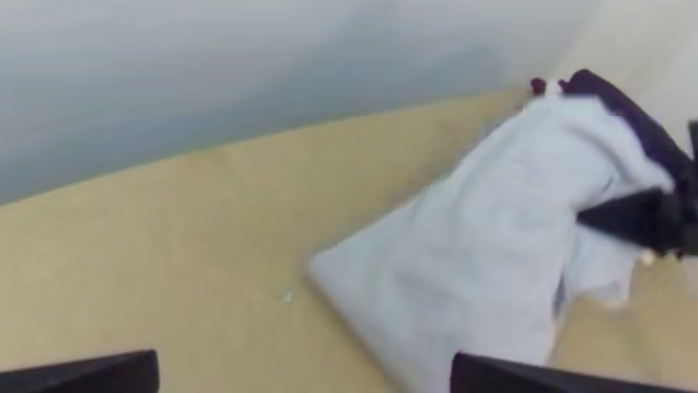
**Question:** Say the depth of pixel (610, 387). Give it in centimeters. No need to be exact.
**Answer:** Maybe 7 centimeters.

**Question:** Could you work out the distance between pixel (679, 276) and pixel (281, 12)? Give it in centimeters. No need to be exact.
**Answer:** roughly 70 centimeters

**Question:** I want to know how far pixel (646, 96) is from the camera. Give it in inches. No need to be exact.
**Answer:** I'd estimate 68 inches.

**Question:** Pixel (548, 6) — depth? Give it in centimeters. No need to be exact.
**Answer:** About 85 centimeters.

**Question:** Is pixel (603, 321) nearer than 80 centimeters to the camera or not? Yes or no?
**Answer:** yes

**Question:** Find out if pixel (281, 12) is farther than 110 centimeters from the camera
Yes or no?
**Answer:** no

